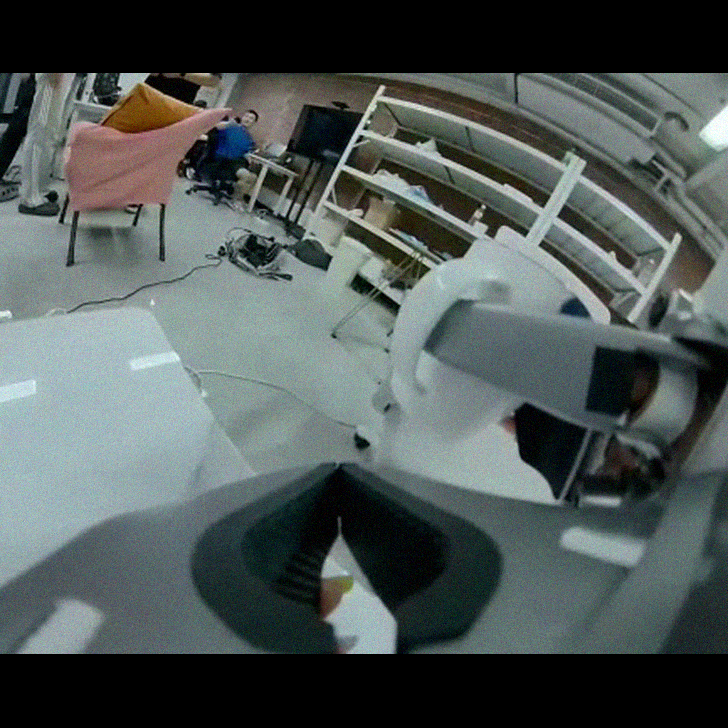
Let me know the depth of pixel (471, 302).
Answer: 9 cm
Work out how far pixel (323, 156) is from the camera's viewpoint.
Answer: 240 cm
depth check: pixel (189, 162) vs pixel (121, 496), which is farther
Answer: Pixel (189, 162)
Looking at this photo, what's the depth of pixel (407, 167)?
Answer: 235 cm
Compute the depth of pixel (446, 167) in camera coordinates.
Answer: 181 cm
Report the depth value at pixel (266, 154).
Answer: 275 cm
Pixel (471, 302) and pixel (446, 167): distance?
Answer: 250 cm
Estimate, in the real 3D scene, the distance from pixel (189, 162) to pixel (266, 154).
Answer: 155 cm
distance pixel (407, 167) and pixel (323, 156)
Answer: 101 cm
